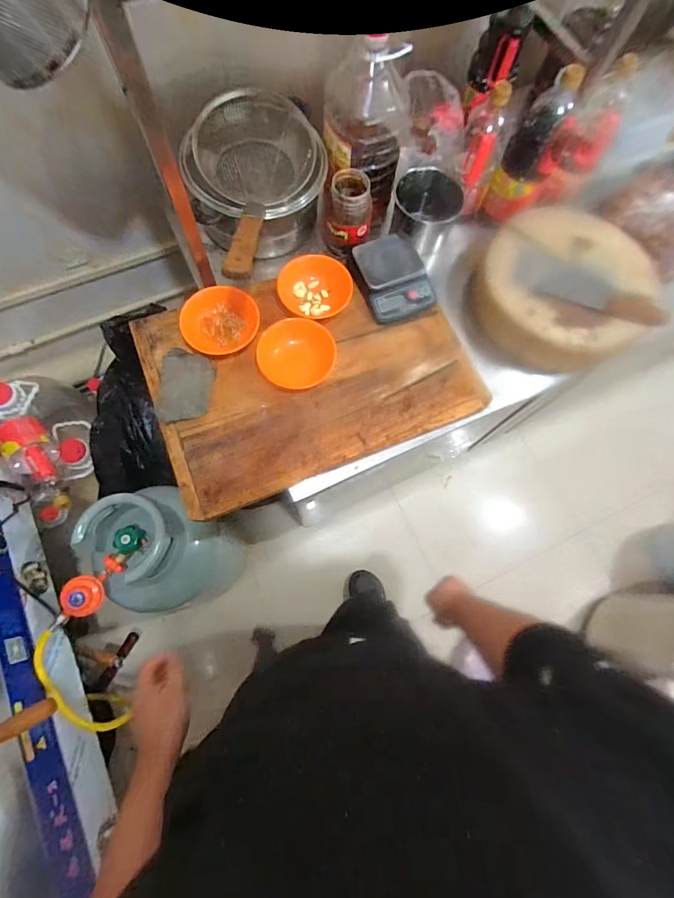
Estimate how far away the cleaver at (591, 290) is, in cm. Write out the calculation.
Edges: (517, 264), (667, 314)
Physical span ≈ 34.8 cm
Span in the image = √((667 − 517)² + (314 − 264)²) = 158 px
Focal length ≈ 400 px
Depth = focal length × physical span ÷ span in the image = 400 × 34.8 ÷ 158 = 88.1 cm
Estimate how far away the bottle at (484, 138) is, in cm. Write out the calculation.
Edges: (504, 80), (464, 212)
Physical span ≈ 29.8 cm
Span in the image = √((504 − 464)² + (212 − 80)²) = 138 px
Depth = focal length × physical span ÷ span in the image = 400 × 29.8 ÷ 138 = 86.4 cm
